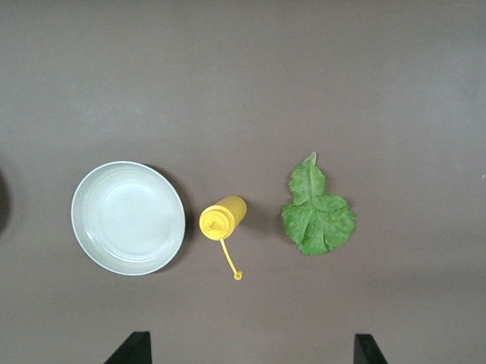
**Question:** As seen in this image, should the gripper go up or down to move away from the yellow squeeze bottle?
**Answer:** Down.

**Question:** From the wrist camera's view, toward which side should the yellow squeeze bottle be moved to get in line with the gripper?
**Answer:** Right.

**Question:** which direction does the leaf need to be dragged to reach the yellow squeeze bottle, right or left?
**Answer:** Left.

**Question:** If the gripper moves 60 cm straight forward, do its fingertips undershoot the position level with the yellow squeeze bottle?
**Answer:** Nope.

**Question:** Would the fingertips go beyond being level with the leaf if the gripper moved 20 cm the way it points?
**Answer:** Nope.

